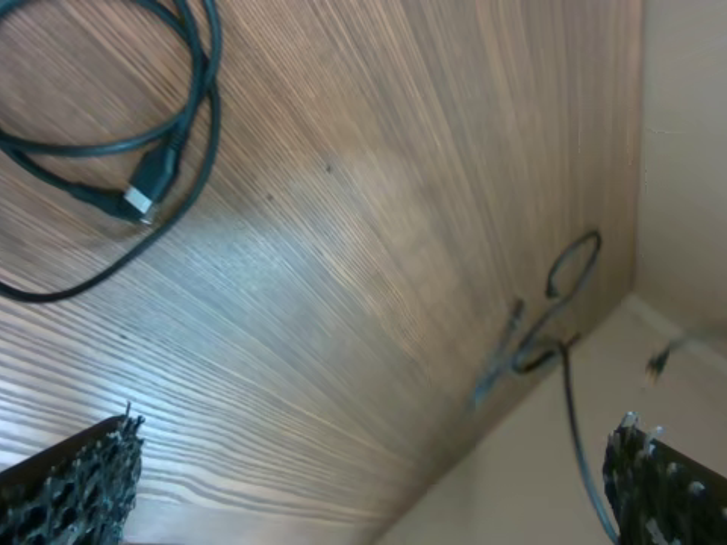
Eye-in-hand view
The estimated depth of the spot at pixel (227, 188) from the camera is 32.2 centimeters.
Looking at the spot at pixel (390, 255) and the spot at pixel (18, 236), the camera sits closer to the spot at pixel (18, 236).
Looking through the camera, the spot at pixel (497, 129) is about 43.6 centimeters away.
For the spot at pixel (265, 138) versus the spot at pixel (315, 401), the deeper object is the spot at pixel (315, 401).
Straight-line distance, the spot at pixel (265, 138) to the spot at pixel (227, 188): 4.1 centimeters.
